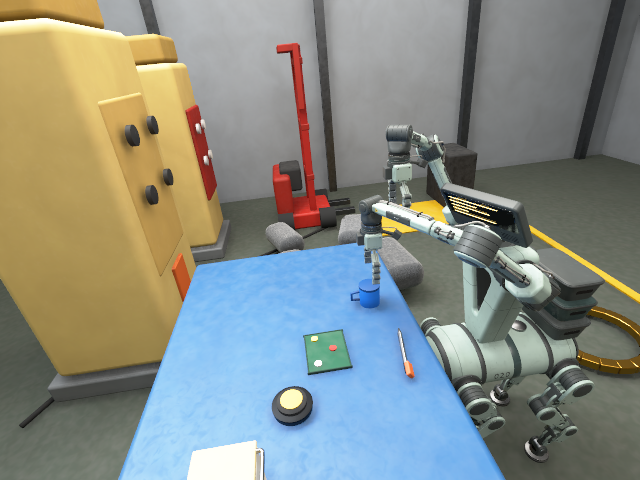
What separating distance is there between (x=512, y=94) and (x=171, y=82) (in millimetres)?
4190

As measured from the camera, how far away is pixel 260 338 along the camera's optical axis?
3.683 feet

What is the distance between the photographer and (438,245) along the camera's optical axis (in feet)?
10.595

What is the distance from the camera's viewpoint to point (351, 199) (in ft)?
14.621

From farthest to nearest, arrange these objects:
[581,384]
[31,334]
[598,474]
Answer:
[31,334], [598,474], [581,384]

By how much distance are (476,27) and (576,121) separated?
208.6 centimetres

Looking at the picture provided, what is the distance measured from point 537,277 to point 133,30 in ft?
14.874

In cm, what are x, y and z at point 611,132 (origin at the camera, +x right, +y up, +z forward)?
(410.4, 151.4, 494.1)

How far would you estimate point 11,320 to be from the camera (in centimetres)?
280.0

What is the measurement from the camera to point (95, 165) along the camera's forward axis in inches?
59.29

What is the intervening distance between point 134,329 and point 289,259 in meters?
1.023

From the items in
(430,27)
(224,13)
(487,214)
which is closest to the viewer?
(487,214)

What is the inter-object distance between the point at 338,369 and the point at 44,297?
1630 mm

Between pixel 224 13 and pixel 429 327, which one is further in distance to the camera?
pixel 224 13

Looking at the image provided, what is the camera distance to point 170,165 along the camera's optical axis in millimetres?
2977

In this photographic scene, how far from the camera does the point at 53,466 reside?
66.72 inches

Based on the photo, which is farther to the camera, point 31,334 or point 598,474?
point 31,334

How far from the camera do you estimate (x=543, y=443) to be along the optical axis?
4.885 ft

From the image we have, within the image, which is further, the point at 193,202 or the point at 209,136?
the point at 209,136

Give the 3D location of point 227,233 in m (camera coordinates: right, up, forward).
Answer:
(-0.973, 0.068, 3.693)

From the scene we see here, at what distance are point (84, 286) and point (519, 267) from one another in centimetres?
190.0

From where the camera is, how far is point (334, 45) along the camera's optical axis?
13.440 feet

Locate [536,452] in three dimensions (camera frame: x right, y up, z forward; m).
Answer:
(0.928, -0.910, 1.504)
